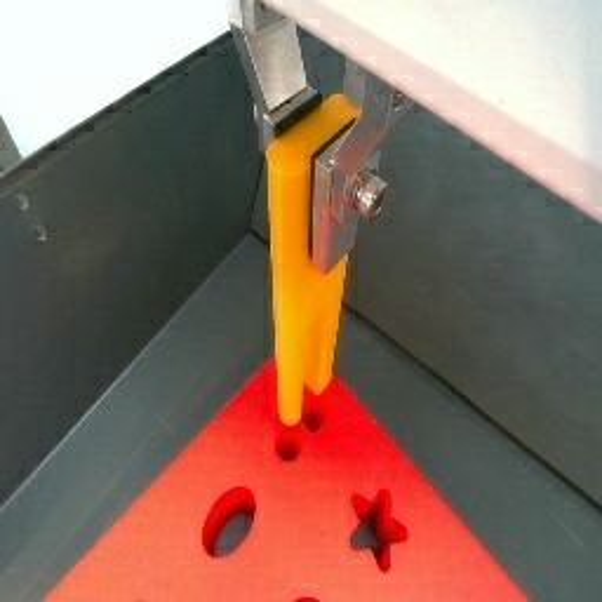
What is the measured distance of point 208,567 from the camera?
0.219 metres

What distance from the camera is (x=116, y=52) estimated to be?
338 millimetres

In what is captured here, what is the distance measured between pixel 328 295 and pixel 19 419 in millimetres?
249

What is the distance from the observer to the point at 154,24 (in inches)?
14.15

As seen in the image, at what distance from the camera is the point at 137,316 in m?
0.329

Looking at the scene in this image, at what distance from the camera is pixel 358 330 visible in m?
0.362

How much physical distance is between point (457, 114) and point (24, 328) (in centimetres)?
29.4

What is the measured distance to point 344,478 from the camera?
0.808ft

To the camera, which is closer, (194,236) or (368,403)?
(368,403)

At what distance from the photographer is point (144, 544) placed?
22.3cm

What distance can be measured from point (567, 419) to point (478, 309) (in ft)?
0.306

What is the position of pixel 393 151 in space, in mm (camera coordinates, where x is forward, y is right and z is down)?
(342, 93, -105)

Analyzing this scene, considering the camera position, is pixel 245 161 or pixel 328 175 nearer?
pixel 328 175

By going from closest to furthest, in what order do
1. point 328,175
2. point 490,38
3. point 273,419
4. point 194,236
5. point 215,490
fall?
point 490,38
point 328,175
point 215,490
point 273,419
point 194,236

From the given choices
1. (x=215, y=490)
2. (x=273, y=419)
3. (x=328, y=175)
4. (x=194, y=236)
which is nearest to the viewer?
(x=328, y=175)

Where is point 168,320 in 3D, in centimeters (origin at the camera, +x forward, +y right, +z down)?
(35.6, -12.3, 1.5)

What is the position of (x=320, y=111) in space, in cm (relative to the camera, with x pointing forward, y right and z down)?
(13.1, 1.0, -5.1)

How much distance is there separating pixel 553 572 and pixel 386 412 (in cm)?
14.5

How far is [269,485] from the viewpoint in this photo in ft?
0.796

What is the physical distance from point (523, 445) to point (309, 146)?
0.301 m

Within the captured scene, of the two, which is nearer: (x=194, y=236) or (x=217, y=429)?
(x=217, y=429)

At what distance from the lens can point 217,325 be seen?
358 millimetres

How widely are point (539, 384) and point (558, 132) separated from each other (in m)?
0.296
